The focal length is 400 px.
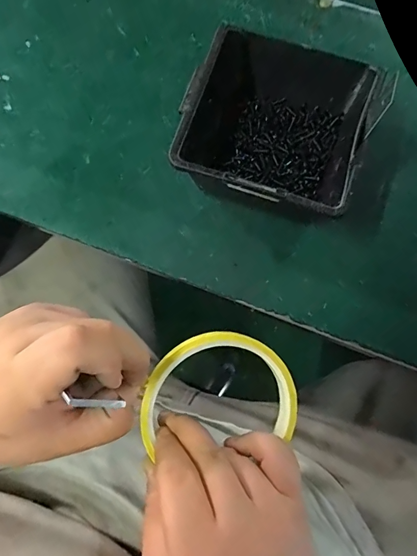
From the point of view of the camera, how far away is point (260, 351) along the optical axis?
0.23m

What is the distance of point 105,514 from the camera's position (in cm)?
25.5

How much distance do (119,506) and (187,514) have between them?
3.71 inches

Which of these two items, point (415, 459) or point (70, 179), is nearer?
point (70, 179)

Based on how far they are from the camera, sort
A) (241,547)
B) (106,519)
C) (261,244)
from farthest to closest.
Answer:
(261,244), (106,519), (241,547)

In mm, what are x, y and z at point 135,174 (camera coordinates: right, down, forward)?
(-59, -83, 321)

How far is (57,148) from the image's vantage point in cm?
32.5

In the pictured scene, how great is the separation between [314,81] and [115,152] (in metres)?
0.17

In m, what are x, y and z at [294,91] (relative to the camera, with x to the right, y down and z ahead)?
(0.067, -0.145, 0.311)

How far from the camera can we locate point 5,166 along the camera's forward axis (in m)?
0.32

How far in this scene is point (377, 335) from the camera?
0.29 m

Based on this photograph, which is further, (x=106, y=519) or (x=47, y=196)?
(x=47, y=196)

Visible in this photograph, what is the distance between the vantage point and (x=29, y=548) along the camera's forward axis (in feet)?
0.69

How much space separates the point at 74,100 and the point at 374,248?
0.908 ft

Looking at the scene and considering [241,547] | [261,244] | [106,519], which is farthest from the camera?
[261,244]

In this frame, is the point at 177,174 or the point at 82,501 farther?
the point at 177,174

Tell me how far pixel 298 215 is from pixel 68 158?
0.19 meters

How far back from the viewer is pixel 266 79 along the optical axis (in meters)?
0.31

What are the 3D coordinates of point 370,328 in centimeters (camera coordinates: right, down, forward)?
(11.8, 3.7, 28.9)

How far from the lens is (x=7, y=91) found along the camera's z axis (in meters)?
0.34

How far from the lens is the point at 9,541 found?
0.688ft

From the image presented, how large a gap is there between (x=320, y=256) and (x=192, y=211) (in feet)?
0.34

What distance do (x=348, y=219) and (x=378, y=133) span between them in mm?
76
